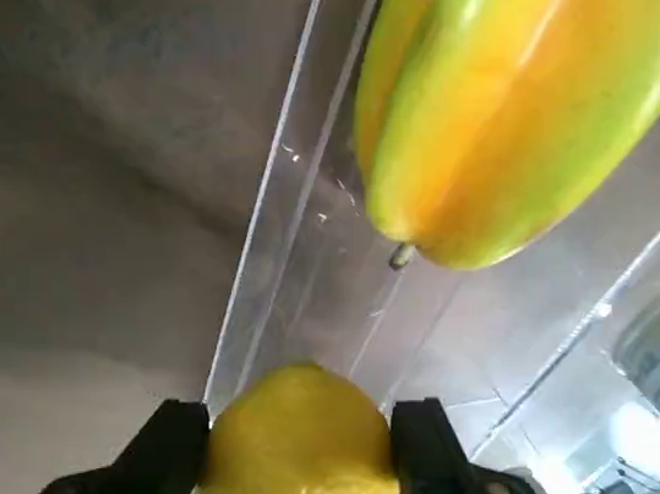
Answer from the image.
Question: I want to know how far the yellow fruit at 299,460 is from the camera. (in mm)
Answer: roughly 117 millimetres

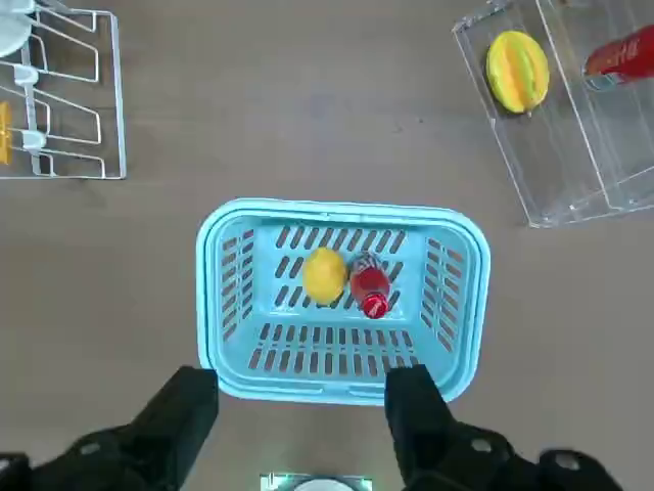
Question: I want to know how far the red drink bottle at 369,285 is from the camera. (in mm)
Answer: roughly 463 millimetres

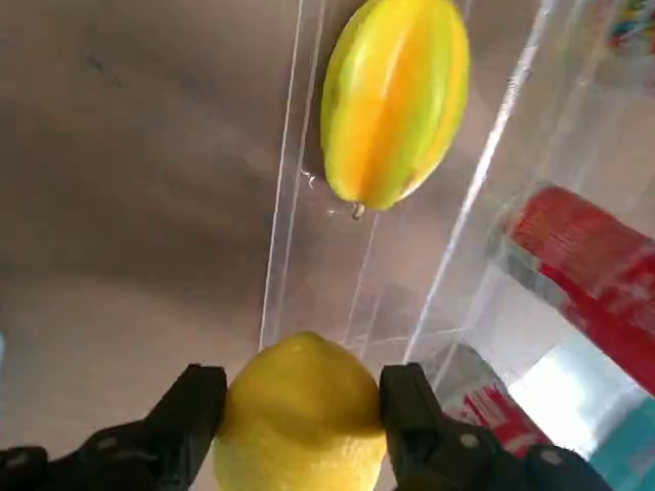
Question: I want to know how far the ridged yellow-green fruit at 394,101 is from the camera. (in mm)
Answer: roughly 171 millimetres

